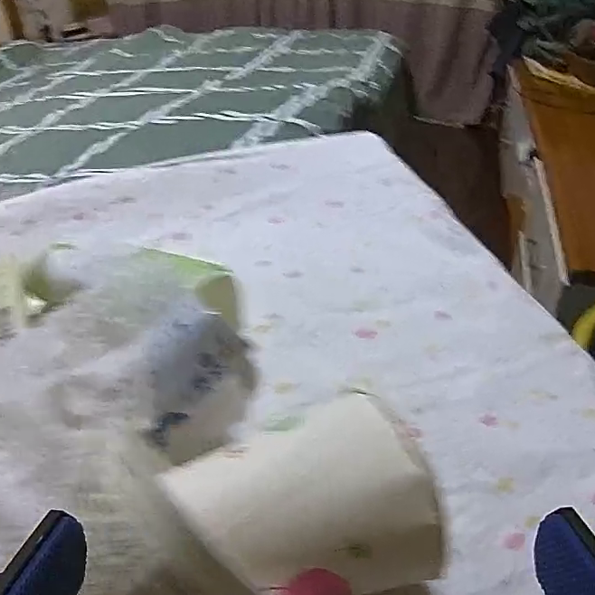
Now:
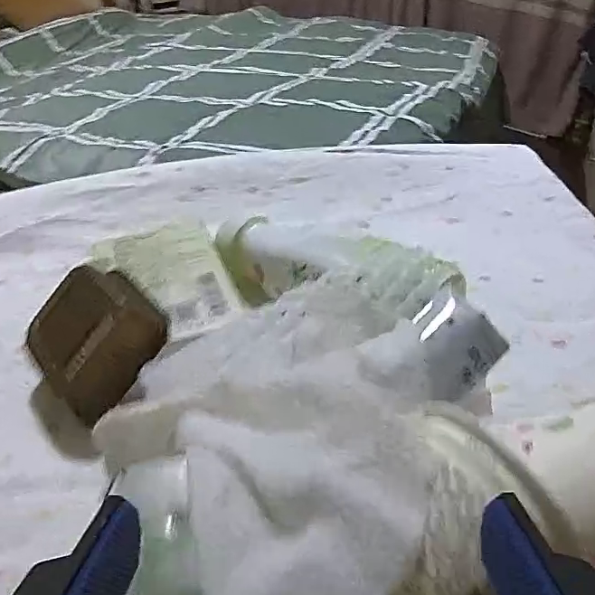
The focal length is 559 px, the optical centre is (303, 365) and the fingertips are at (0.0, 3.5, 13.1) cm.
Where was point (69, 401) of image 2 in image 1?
out of view
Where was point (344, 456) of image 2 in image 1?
[20, 472]
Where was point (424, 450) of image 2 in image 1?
[77, 467]
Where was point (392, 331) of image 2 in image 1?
[126, 344]
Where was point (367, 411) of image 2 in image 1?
[37, 430]
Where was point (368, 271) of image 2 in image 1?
[111, 287]
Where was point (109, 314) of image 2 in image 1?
out of view
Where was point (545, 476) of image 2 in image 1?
[225, 487]
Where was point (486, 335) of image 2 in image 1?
[221, 338]
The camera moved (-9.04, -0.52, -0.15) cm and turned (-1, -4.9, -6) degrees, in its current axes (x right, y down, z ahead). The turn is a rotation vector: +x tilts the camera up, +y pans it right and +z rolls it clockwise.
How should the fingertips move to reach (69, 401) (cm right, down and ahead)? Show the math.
Same point in image 1: out of view, so can't triangulate
Depth: about 25.3 cm
Right of the camera: about -11.3 cm
Down from the camera: about 1.8 cm
From the fingertips = (right, down, depth) - fingertips = (-11.3, 1.8, 25.3) - (0.0, 3.5, 13.1) = (-11.3, -1.7, 12.2) cm
Is that point where the fingertips would close? no
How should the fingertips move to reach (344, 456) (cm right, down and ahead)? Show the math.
Same point in image 1: (20, 472)
Lens distortion: too large to triangulate
Depth: about 15.8 cm
Right of the camera = (x - centre x) * depth / focal length = (344 - 303) * 15.8 / 559 = 1.2 cm
Down from the camera = (y - centre y) * depth / focal length = (456 - 365) * 15.8 / 559 = 2.6 cm
From the fingertips = (right, down, depth) - fingertips = (1.2, 2.6, 15.8) - (0.0, 3.5, 13.1) = (1.2, -0.9, 2.7) cm
Is that point where the fingertips would close? no
